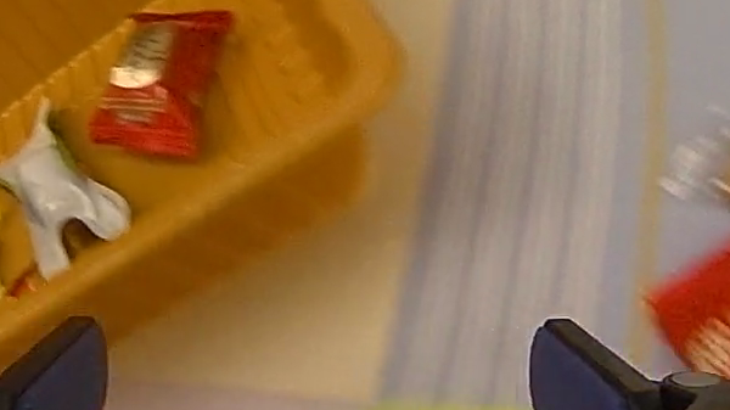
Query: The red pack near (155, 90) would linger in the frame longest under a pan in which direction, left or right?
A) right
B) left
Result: B
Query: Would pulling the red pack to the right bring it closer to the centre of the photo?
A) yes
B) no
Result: A
